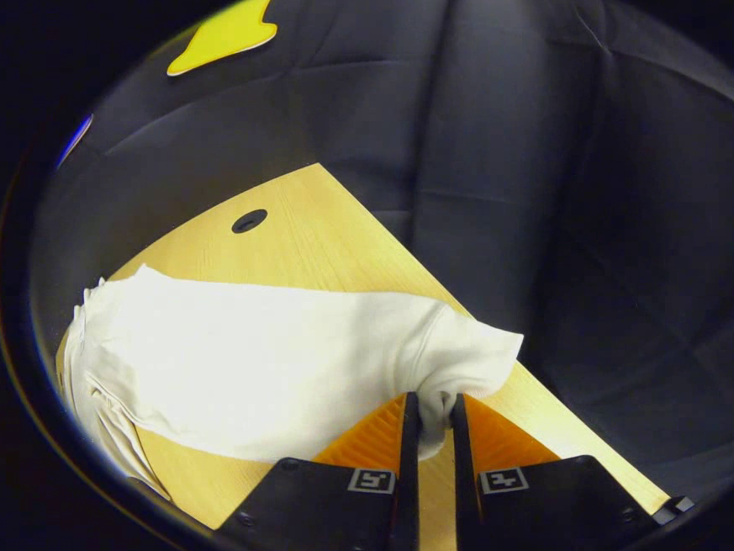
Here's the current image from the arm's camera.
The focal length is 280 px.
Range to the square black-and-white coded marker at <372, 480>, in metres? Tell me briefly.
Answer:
Estimated at 0.058m.
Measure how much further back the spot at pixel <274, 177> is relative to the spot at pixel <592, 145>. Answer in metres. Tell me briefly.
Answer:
By about 0.195m.
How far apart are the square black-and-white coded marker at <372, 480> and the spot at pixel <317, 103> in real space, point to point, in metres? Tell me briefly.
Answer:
Close to 0.455m.
